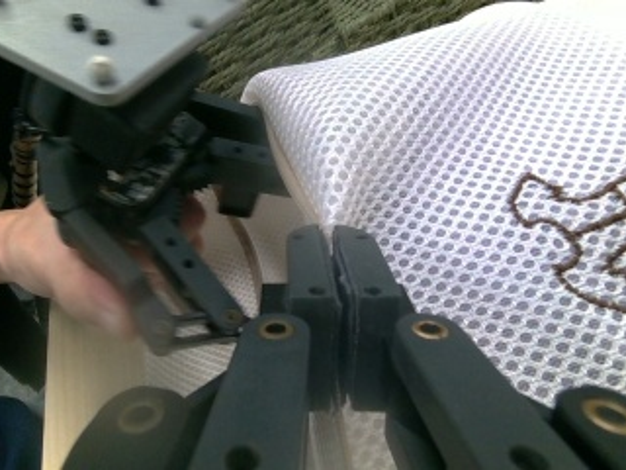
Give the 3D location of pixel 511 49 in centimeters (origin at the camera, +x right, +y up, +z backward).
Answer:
(8.5, 7.9, -18.5)

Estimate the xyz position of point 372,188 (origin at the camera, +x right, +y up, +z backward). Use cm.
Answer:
(2.0, 1.6, -14.8)

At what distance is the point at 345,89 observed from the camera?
0.534ft

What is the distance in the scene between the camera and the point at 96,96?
9.7cm

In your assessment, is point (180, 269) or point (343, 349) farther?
point (180, 269)

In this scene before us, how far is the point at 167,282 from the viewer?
149mm

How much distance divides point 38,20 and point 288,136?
8.7 cm

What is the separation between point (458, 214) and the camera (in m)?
0.15

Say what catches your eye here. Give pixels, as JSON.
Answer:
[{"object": "mesh bag", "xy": [480, 147]}]

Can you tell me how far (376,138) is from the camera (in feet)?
0.49

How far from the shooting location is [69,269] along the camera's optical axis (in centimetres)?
16.5

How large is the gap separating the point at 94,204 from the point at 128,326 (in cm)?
5.0

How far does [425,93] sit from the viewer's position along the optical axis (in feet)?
0.55

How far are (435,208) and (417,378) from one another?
0.337 ft

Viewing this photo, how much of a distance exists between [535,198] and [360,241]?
90 millimetres

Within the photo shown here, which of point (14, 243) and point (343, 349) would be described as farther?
point (14, 243)

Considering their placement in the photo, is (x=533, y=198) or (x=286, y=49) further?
(x=286, y=49)

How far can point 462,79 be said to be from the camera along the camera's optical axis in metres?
0.17
